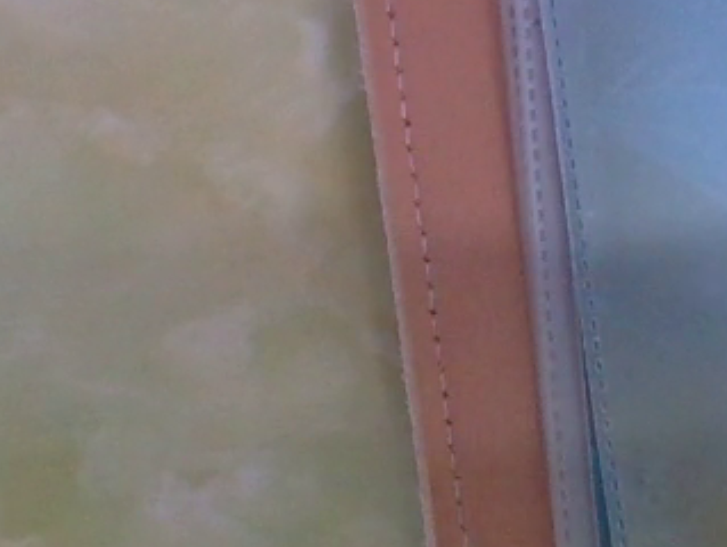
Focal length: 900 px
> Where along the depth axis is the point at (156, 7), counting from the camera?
4.1 in
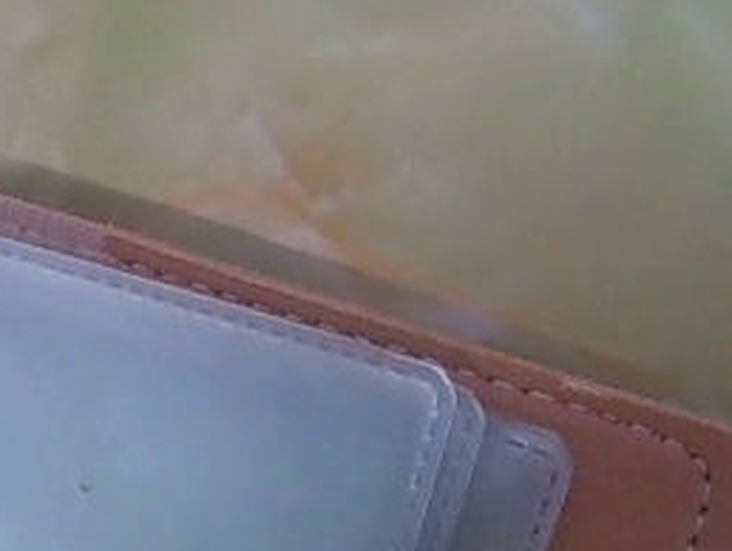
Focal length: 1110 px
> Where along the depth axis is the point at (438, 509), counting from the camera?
3.7 in
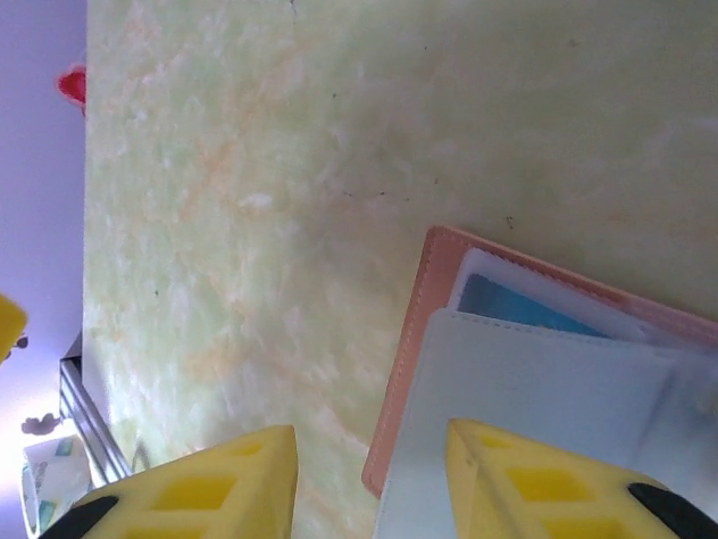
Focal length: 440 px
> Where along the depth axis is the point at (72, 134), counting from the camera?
18.7 in
